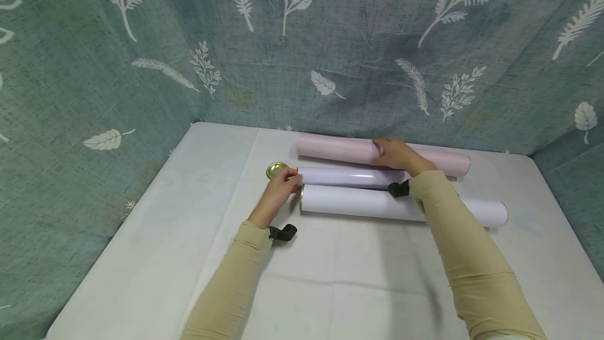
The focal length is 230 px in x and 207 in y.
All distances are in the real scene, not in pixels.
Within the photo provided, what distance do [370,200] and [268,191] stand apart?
0.702 ft

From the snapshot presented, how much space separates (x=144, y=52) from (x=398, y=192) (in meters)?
0.624

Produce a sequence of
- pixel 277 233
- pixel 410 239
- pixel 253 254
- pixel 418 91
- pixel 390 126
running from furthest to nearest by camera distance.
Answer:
1. pixel 390 126
2. pixel 418 91
3. pixel 410 239
4. pixel 277 233
5. pixel 253 254

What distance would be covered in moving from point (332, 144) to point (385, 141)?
13.3 centimetres

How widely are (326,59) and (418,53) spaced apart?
0.200 metres

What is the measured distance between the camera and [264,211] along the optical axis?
43.6 cm

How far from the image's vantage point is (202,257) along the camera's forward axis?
0.465 m

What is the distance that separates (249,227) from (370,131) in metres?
0.435

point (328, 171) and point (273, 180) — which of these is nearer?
point (273, 180)

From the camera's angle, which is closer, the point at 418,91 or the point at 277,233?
the point at 277,233

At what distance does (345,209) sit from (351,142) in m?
0.199

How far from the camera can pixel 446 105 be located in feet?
1.887

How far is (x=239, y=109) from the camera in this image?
659mm

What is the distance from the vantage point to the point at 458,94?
0.550 m

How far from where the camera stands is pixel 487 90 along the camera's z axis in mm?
530

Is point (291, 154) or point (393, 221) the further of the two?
point (291, 154)

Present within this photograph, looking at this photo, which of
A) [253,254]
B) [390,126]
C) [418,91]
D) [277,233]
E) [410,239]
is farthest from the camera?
[390,126]

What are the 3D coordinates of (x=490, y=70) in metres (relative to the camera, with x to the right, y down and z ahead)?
(0.386, -0.238, 0.496)

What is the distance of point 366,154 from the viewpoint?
566 millimetres

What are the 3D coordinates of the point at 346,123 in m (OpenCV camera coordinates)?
(0.094, -0.144, 0.650)

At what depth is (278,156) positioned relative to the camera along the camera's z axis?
24.65 inches

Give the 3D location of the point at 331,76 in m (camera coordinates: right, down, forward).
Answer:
(0.044, -0.247, 0.545)

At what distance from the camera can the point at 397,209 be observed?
0.478m
